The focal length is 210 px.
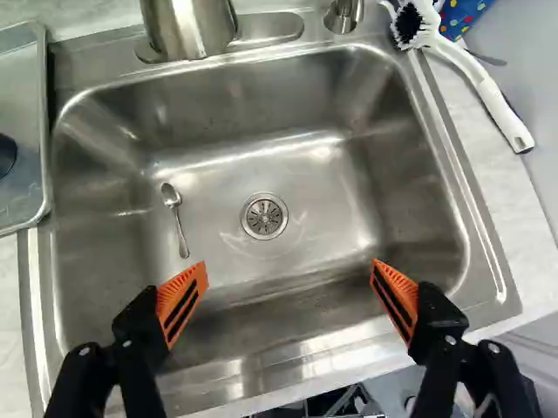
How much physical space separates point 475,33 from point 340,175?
328 millimetres

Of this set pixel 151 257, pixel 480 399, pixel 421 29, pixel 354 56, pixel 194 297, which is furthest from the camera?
pixel 151 257

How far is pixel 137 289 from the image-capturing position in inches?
15.57

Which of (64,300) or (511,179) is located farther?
(511,179)

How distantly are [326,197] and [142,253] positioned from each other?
1.394ft

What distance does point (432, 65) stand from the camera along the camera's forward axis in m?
0.331

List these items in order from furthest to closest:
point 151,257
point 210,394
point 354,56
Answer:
point 151,257
point 354,56
point 210,394

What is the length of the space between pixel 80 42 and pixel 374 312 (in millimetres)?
607

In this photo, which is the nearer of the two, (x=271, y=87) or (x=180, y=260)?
(x=271, y=87)

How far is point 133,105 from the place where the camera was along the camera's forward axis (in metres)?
0.343

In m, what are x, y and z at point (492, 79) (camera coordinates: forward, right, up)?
(0.309, 0.315, 0.213)

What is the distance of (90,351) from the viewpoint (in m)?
0.100

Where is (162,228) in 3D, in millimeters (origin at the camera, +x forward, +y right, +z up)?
(474, -284, -25)

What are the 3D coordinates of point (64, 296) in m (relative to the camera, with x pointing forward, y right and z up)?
(0.260, -0.285, -0.101)

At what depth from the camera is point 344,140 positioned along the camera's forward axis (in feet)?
1.728

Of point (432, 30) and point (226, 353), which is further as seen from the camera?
point (432, 30)

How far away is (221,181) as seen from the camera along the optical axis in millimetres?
503

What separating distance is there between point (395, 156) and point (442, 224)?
0.151 meters

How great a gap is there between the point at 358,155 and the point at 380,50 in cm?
21.2

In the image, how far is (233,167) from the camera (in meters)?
0.506

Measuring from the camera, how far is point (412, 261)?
380 millimetres

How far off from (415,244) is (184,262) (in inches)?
18.86

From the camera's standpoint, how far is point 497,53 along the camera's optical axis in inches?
11.91
